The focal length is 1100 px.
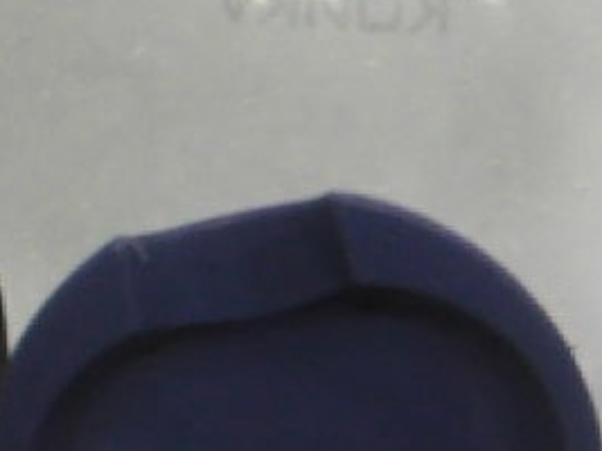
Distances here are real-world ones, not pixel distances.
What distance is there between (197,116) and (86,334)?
6.5cm

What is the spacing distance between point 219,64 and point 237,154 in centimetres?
1.4

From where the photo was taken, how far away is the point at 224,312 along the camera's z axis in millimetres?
108

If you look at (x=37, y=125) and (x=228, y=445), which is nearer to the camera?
(x=228, y=445)

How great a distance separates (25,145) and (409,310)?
0.276 ft

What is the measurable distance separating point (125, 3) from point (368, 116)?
4.0 cm

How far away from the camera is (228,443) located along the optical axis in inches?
4.31

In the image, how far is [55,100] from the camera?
0.168 m

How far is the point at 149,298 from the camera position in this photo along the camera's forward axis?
0.356 feet

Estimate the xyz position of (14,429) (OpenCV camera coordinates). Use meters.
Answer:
(-0.027, 0.019, 0.108)

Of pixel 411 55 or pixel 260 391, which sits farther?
pixel 411 55

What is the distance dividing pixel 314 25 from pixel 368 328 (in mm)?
67

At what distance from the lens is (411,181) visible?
167 mm

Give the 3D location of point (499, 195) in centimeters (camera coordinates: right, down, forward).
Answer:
(3.0, -0.5, 16.7)

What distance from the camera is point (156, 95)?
0.167 metres

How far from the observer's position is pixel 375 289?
106 millimetres

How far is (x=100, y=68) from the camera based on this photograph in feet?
0.546

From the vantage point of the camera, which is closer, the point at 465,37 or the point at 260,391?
the point at 260,391

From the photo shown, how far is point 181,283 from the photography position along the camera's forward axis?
0.108 meters

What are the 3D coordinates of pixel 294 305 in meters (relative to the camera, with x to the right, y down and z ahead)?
(-0.001, 0.008, 0.108)

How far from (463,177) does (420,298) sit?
0.063m
